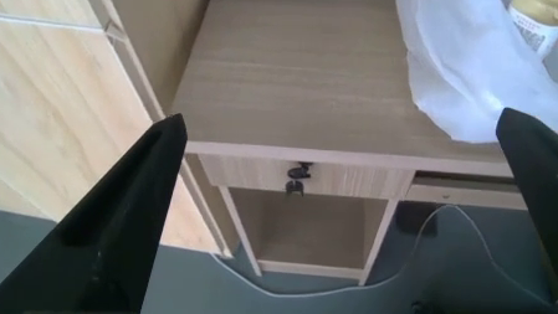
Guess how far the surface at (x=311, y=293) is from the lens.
Roughly 1067 mm.
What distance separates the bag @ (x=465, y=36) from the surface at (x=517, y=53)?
Approximately 56 mm.
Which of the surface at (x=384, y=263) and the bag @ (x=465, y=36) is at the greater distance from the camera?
The surface at (x=384, y=263), by depth.
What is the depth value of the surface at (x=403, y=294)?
1050 mm, roughly.
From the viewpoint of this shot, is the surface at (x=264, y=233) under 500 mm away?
No
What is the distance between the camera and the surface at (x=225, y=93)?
522 mm, roughly.
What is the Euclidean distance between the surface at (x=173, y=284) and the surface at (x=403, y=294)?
Roughly 591 mm in a straight line.
